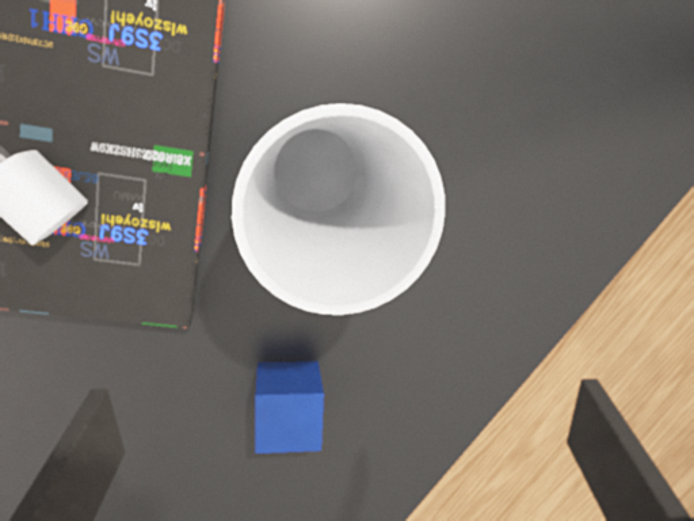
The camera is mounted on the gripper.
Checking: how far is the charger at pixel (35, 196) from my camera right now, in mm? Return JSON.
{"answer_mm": 218}
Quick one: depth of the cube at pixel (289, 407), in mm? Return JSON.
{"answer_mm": 276}
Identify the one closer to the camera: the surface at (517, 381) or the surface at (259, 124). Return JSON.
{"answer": "surface at (259, 124)"}
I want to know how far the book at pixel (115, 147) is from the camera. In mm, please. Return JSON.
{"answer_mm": 247}
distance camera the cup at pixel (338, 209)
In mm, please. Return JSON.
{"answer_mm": 274}
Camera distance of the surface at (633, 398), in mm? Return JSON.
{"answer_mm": 1209}
